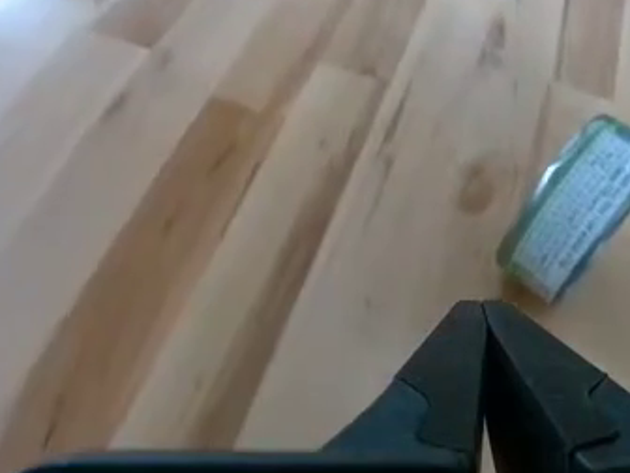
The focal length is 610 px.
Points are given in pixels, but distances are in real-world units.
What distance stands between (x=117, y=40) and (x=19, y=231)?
0.418 ft

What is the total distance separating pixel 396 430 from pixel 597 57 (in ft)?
1.236

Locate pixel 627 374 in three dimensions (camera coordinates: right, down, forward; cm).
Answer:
(14.3, 6.4, 25.9)

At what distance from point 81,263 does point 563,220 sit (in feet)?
0.685

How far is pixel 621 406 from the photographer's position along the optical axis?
2.43 inches

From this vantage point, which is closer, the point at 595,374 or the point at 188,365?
the point at 595,374

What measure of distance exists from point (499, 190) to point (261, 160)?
4.92 inches

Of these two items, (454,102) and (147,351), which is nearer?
(147,351)

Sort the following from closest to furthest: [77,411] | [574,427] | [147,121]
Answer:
1. [574,427]
2. [77,411]
3. [147,121]

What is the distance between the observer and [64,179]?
0.314 metres

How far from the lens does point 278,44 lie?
0.364 metres

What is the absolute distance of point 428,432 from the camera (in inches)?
2.36

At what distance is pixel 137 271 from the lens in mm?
289

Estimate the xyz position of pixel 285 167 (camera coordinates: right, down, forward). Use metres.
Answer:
(-0.013, -0.035, 0.318)

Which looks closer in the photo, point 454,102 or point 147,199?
point 147,199

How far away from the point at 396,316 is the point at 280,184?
90 millimetres

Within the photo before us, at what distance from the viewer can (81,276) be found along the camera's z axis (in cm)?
28.7

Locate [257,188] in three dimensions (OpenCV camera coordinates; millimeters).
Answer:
(-27, -24, 312)

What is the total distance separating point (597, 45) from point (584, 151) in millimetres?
193

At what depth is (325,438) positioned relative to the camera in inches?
9.81

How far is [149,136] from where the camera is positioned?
12.91 inches

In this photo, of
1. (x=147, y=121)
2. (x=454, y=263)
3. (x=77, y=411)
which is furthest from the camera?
(x=147, y=121)

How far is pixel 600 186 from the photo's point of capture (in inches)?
8.63
